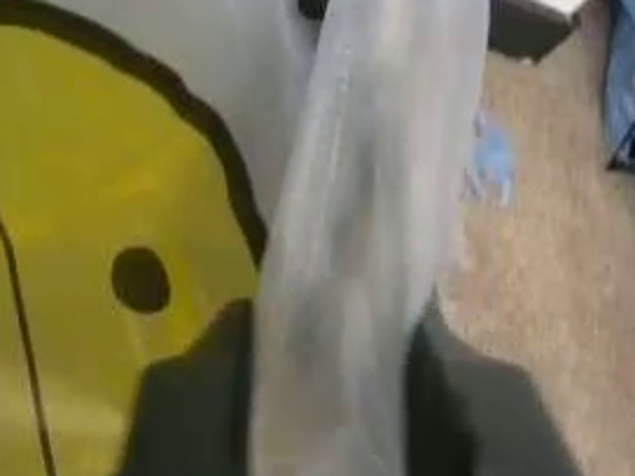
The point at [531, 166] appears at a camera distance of 33.4 inches.
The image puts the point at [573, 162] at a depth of 35.7 inches.
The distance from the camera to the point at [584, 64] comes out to 38.7 inches.
